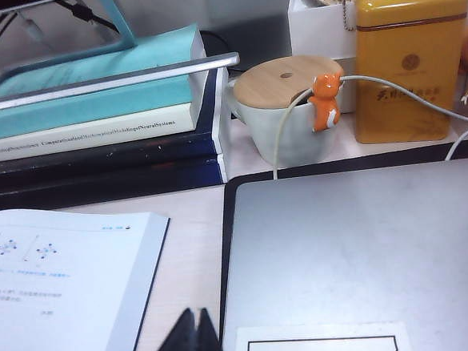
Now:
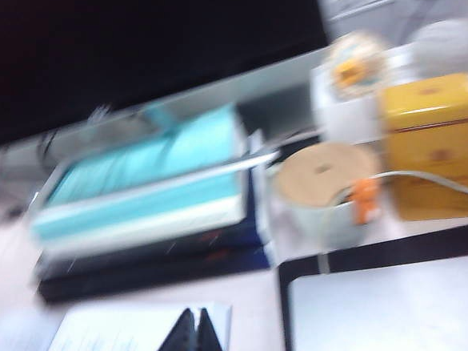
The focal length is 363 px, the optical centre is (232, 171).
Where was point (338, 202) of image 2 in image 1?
[299, 102]
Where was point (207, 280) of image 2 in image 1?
[150, 193]
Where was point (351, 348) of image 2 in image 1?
[296, 243]
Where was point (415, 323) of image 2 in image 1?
[368, 221]
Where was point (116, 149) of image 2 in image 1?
[65, 58]
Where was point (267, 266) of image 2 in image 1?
[216, 183]
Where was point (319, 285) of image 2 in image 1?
[268, 189]
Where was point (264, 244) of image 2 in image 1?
[216, 153]
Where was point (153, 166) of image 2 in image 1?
[102, 70]
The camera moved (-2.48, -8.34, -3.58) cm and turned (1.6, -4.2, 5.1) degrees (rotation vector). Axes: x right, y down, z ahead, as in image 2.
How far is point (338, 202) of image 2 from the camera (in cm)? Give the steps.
Same point in image 1: (299, 102)
Lens distortion: small
With the camera's turn undone = (299, 102) rotated by (-1.6, 4.2, -5.1) degrees = (320, 105)
Parallax in y = 105 − 202 = -97 px
Pixels from centre = 105 − 171 = -66 px
Depth = (focal length × move down − pixels from centre × move ahead) ÷ parallax = (363 × (-8.34) − (-66) × (-3.58)) ÷ (-97) = (-3027.42 − 236.28) ÷ (-97) = -3263.7 ÷ (-97) = 33.6 cm
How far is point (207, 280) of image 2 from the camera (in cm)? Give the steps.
Same point in image 1: (150, 193)
Lens distortion: small
With the camera's turn undone = (150, 193) rotated by (-1.6, 4.2, -5.1) degrees = (180, 209)
Parallax in y = 209 − 280 = -71 px
Pixels from centre = 209 − 171 = 38 px
Depth = (focal length × move down − pixels from centre × move ahead) ÷ parallax = (363 × (-8.34) − 38 × (-3.58)) ÷ (-71) = (-3027.42 − (-136.04)) ÷ (-71) = -2891.38 ÷ (-71) = 40.7 cm
